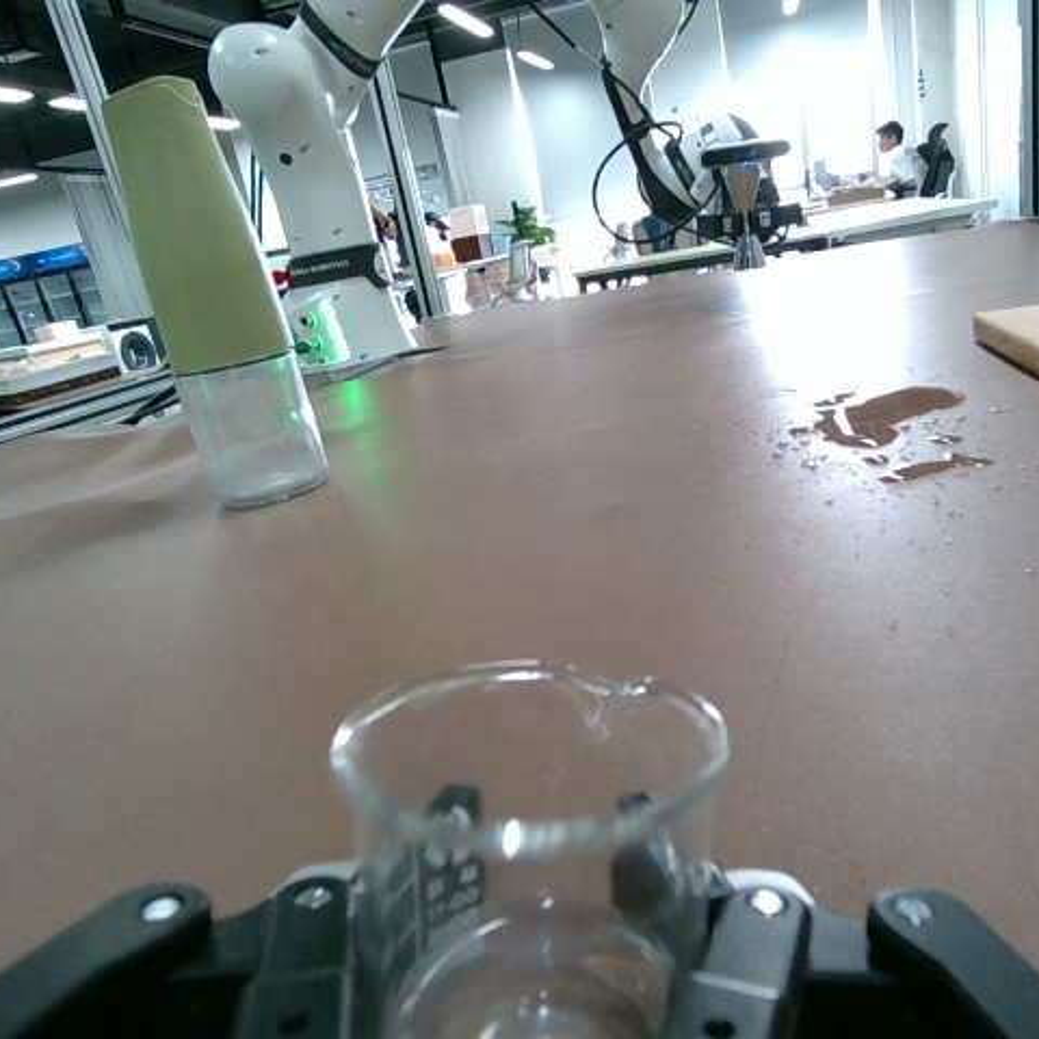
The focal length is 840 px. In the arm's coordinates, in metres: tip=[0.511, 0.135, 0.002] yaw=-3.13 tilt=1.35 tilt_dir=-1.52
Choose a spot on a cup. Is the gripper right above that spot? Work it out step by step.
Cup: pixel (531, 799)
Going straight down, the gripper lands at: (556, 828)
Gap right in the picture ≈ -0.006 m
Gap up in the picture ≈ 0.009 m
Picture right, in the arm's axes = (cos(yaw), sin(yaw)) = (cos(-3.13), sin(-3.13)) = (-1.000, -0.012)
Picture up, in the arm's axes = (-sin(yaw), cos(yaw)) = (0.012, -1.000)
Move = gap right * picture right + gap up * picture up = -0.006 * (-1.000, -0.012) + 0.009 * (0.012, -1.000) = (0.006, -0.009) m
Target = tip + move = (0.511, 0.135) + (0.006, -0.009) = (0.517, 0.126) m
Length of the move = sqrt(0.006^2 + (-0.009)^2) = 0.011 m
Lined up (within 0.02 m)? 0.011 < 0.02, so yes
